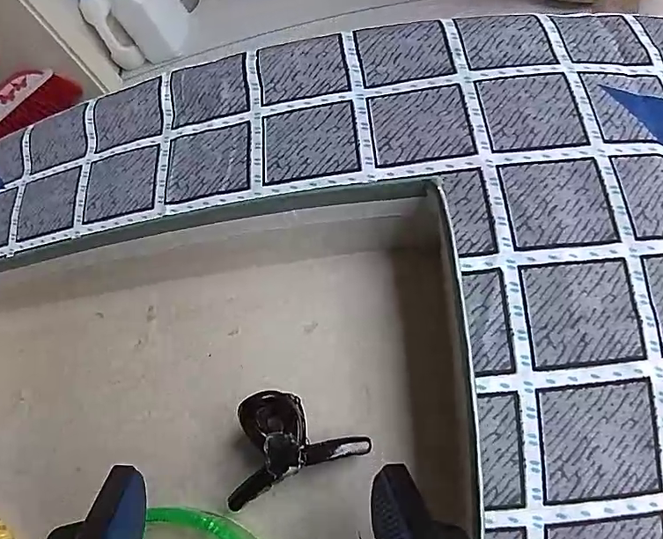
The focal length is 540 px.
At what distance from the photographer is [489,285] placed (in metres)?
0.167

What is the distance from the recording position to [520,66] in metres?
0.197

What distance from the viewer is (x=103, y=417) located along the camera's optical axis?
0.176 metres

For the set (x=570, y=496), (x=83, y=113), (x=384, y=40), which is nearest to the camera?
(x=570, y=496)

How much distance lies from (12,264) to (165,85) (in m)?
0.110

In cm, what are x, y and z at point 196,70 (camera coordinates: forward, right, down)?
(23.3, -5.9, -9.3)

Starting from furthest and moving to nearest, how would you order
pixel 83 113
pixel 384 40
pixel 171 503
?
1. pixel 83 113
2. pixel 384 40
3. pixel 171 503

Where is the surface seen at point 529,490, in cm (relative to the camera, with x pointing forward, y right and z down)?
(13.7, 5.8, 6.0)

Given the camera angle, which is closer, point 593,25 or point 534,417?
point 534,417

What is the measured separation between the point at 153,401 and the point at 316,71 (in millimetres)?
147

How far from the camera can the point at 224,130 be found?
0.722 feet

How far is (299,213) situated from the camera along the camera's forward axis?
16.1 cm

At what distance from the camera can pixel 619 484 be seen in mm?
131

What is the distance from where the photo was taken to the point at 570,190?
174 mm

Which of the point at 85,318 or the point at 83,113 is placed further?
the point at 83,113

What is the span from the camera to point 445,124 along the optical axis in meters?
0.196

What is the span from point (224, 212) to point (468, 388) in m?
0.089

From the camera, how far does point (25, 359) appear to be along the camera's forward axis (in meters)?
0.196

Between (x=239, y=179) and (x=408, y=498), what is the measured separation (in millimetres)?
148

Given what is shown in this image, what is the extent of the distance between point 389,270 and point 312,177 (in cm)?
5.1

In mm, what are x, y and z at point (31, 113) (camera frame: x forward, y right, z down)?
(985, -614, -351)

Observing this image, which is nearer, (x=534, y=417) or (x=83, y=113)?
(x=534, y=417)

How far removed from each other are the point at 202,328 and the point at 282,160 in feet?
0.236
